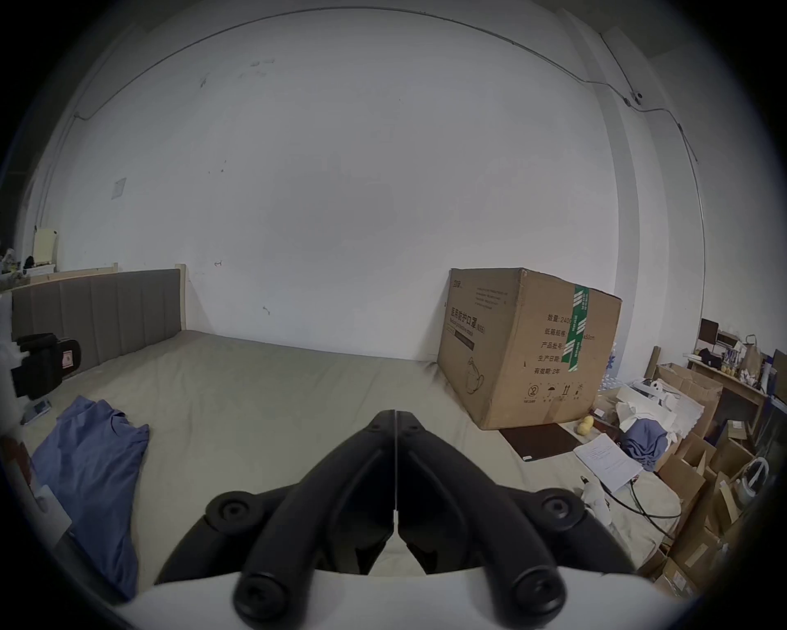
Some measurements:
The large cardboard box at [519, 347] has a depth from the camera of 59.1 cm.
